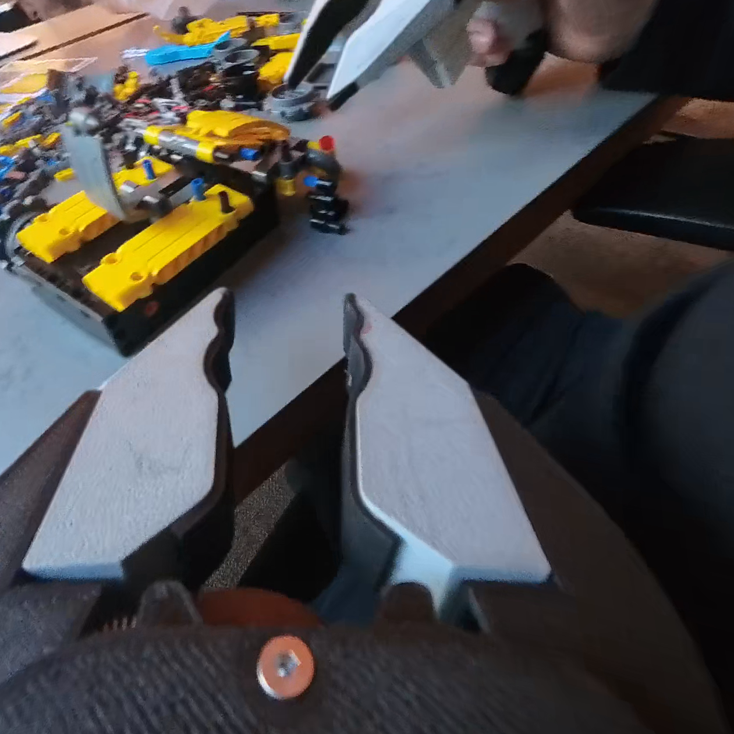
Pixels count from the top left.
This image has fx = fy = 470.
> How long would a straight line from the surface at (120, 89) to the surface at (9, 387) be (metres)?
They're about 0.314 m apart.
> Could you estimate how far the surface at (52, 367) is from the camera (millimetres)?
Depth: 177 mm.
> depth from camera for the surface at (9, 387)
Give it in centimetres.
It's about 17.0 cm away.
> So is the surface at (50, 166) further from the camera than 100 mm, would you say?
yes
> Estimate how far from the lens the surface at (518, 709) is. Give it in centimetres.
The depth is 5.2 cm.
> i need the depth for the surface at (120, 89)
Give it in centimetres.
35.5 cm from the camera.
